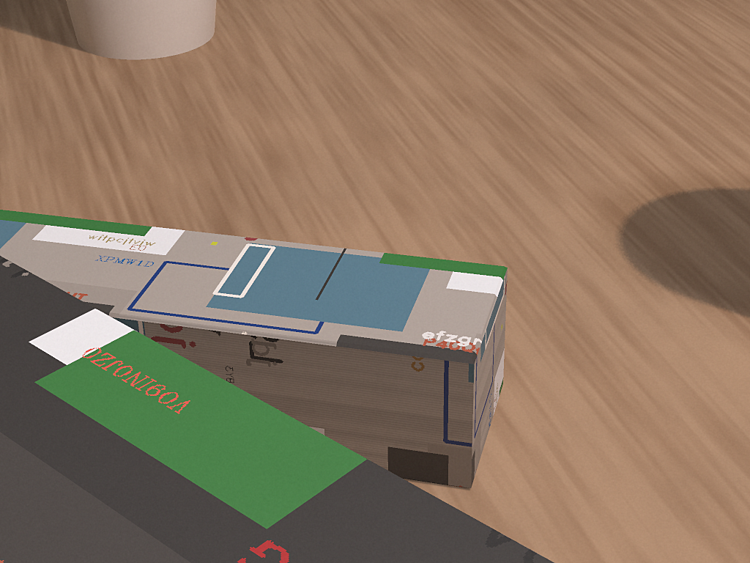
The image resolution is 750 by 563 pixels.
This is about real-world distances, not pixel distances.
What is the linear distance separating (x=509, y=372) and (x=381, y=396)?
6.2 centimetres

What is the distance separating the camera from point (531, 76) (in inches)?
21.86

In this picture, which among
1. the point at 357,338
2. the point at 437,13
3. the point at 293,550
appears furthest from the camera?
the point at 437,13

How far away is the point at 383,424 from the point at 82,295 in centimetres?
8.2

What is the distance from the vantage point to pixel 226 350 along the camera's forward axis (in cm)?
32.7

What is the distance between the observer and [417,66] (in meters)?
0.57

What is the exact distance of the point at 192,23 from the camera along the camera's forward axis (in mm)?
580

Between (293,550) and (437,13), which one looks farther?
(437,13)

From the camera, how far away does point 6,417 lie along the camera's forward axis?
0.21 metres

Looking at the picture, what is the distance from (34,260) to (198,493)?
0.18 meters

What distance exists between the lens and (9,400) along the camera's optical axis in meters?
0.21

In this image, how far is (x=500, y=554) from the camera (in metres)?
0.18

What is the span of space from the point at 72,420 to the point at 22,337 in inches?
1.06

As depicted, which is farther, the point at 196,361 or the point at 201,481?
the point at 196,361

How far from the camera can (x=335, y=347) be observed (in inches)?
12.54

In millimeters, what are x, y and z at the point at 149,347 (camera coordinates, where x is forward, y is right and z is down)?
(227, -38, 11)

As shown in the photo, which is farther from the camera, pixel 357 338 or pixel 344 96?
pixel 344 96

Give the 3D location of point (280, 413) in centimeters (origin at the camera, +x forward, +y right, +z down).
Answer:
(21.0, -1.5, 2.0)

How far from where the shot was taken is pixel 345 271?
1.136ft

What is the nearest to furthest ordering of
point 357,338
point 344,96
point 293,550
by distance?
1. point 293,550
2. point 357,338
3. point 344,96

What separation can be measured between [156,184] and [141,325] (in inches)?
6.08

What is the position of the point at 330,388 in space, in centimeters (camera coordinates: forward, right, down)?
(32.5, -1.1, 2.6)

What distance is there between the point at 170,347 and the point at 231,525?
0.484 feet
